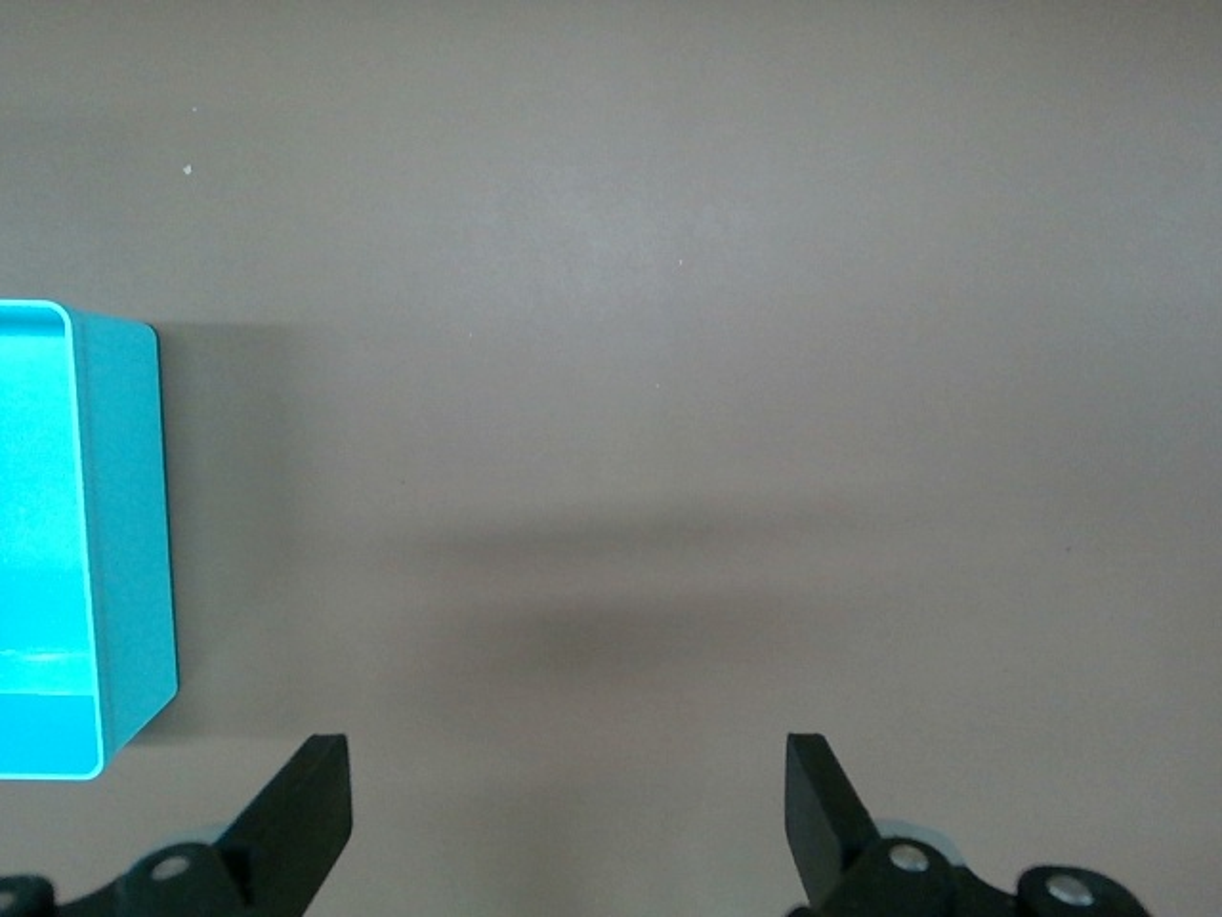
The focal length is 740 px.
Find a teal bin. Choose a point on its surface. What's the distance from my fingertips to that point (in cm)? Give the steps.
Where the fingertips would meet: at (570, 746), depth ≈ 16.4 cm
Teal bin: at (117, 625), depth ≈ 50.9 cm
Forward = object depth - fingertip depth = 50.9 - 16.4 = 34.5 cm
Right of the fingertips ≈ -33.6 cm
Down from the fingertips ≈ 4.8 cm
Total distance = √(forward² + right² + down²) = √(34.5² + (-33.6)² + 4.8²) = 48.4 cm
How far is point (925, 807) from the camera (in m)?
0.612
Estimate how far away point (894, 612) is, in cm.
58.7
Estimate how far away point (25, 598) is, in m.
0.590
